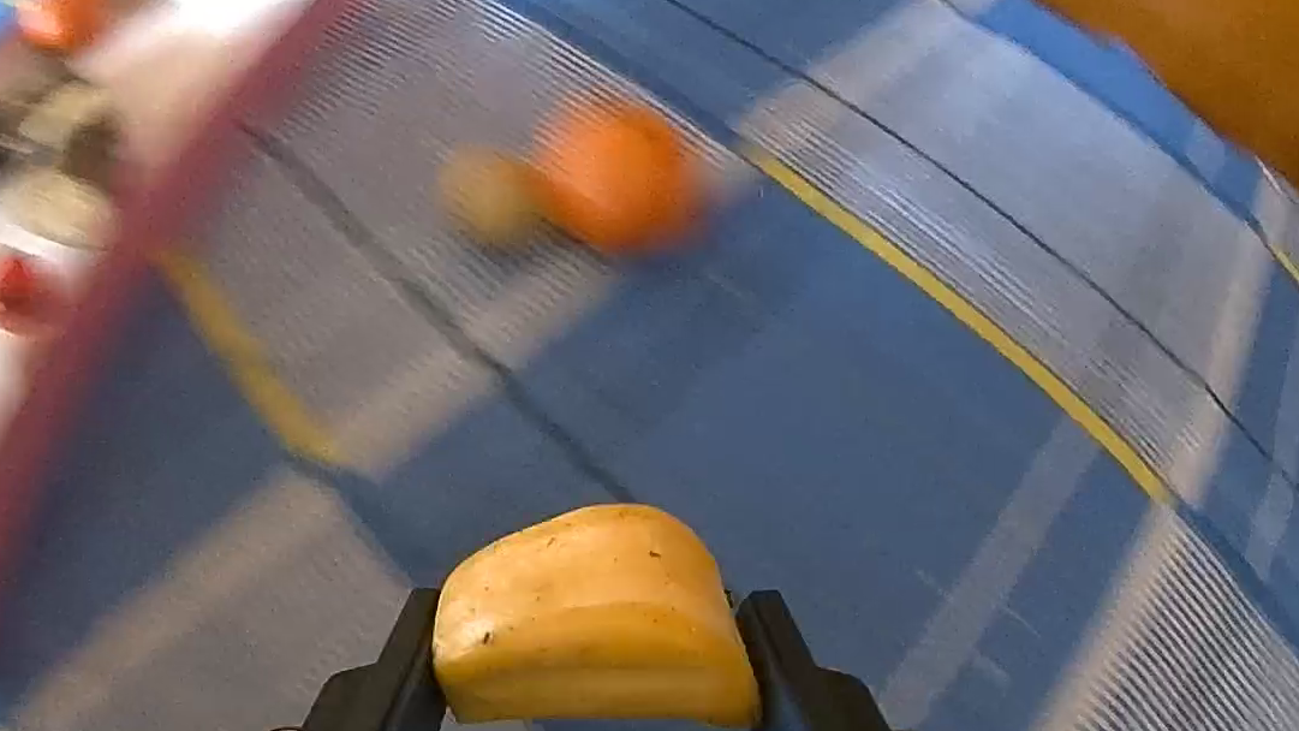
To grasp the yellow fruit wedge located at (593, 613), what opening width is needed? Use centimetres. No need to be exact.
4 centimetres
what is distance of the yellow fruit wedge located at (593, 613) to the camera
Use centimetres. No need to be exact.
9 centimetres
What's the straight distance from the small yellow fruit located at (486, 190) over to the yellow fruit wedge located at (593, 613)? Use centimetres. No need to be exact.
13 centimetres
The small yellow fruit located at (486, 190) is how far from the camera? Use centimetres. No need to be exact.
18 centimetres
